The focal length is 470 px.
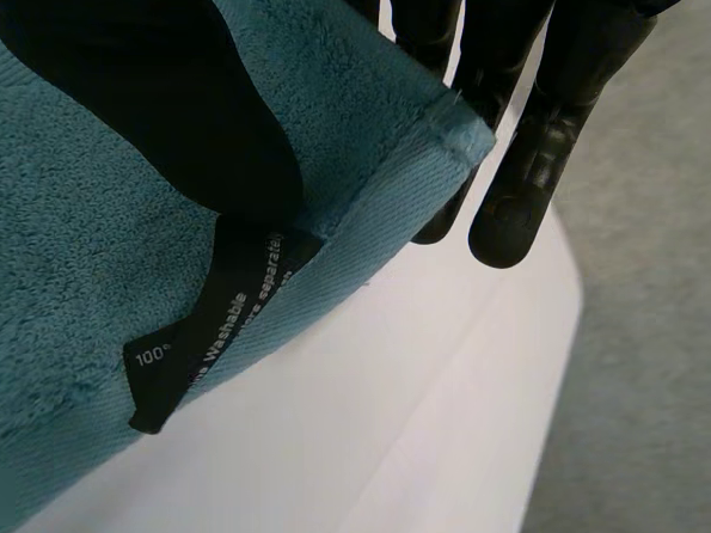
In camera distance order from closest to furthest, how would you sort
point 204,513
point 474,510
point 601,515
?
point 204,513
point 474,510
point 601,515

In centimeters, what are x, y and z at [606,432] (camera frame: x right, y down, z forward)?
(35.2, 23.2, 66.1)

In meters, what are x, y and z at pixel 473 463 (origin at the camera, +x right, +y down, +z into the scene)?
(0.077, 0.128, 0.308)

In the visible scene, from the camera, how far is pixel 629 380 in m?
0.612

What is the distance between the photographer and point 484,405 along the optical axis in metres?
0.331

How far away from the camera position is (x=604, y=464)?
26.93 inches

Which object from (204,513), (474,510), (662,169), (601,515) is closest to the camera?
(204,513)

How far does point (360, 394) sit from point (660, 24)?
46.8cm

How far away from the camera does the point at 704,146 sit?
0.470 meters

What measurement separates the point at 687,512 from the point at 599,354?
0.262m

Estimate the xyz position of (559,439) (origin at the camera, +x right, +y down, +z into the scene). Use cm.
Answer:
(30.6, 25.8, 70.7)

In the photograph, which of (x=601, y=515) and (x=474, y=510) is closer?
(x=474, y=510)

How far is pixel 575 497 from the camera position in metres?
0.735

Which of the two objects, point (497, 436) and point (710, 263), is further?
point (710, 263)

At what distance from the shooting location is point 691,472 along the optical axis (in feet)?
2.043

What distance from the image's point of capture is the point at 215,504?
0.175 metres

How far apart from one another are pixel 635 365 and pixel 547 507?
32.1 centimetres

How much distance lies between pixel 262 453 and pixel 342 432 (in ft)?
0.153

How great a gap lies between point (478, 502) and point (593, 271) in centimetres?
37.7

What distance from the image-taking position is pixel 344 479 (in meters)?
0.224

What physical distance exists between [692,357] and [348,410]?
52.4cm

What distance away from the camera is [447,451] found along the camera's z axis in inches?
11.34

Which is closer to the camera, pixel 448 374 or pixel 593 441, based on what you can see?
pixel 448 374
